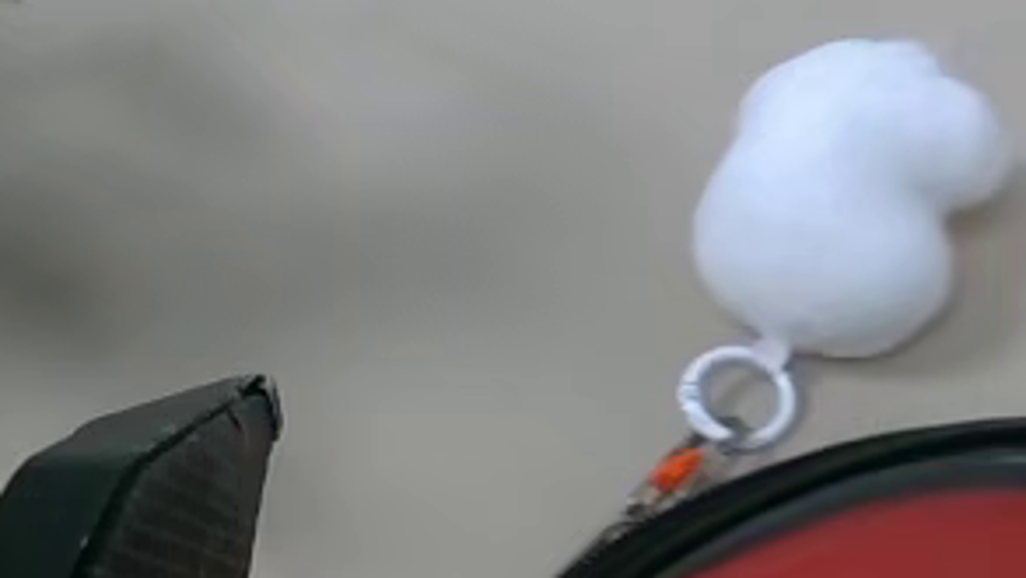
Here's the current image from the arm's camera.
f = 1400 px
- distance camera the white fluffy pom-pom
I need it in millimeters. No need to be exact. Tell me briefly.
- About 248 millimeters from the camera.
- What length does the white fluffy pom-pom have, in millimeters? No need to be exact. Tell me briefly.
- I'd guess 63 millimeters.
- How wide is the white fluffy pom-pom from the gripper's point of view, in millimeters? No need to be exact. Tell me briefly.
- I'd estimate 43 millimeters.
